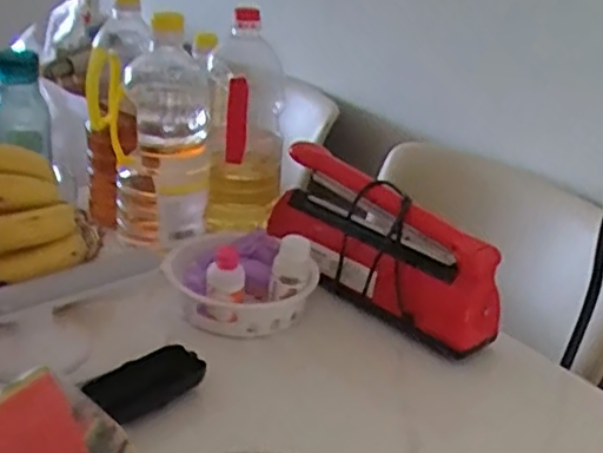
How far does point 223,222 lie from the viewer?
89.2cm

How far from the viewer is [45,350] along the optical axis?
64.6 cm

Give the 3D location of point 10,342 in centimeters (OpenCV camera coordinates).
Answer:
(-25.7, 10.2, 63.4)

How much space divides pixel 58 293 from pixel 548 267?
56.8 centimetres

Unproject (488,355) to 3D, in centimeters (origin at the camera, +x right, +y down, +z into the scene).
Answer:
(18.8, 13.0, 74.6)

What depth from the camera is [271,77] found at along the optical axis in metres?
0.806

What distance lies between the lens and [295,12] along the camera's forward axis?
147.6 centimetres

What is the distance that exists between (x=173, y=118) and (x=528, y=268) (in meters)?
0.466

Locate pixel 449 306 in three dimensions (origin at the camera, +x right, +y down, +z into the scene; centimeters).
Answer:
(14.0, 7.6, 70.3)

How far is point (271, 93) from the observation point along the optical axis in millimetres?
814

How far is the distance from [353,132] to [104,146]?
0.448 meters

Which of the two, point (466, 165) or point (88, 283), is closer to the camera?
point (88, 283)

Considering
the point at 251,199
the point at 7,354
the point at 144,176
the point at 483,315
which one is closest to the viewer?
the point at 7,354

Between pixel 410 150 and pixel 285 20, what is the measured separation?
652mm

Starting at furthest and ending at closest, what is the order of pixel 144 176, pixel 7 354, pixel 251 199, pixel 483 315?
pixel 251 199
pixel 144 176
pixel 483 315
pixel 7 354

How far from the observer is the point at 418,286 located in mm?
715

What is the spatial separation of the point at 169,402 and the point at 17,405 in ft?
0.492

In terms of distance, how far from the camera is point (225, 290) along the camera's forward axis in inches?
27.68

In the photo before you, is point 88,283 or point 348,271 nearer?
point 88,283

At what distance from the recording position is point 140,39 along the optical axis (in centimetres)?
78.6

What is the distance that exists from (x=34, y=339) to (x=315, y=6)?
1015 millimetres

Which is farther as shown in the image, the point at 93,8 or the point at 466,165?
the point at 93,8

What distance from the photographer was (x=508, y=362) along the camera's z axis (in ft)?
2.445
